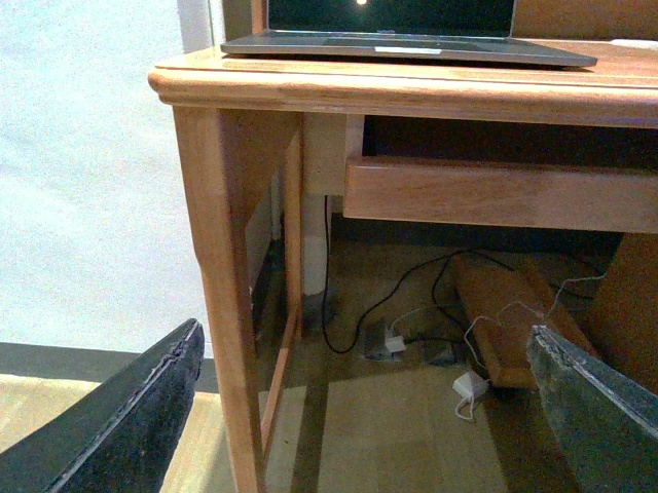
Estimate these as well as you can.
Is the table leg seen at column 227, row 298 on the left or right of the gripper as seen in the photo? left
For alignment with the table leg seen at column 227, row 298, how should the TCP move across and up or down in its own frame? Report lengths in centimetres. 10.8 to the left, then 17.3 down
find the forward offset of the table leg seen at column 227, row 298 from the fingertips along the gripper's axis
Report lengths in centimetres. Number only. 25.2
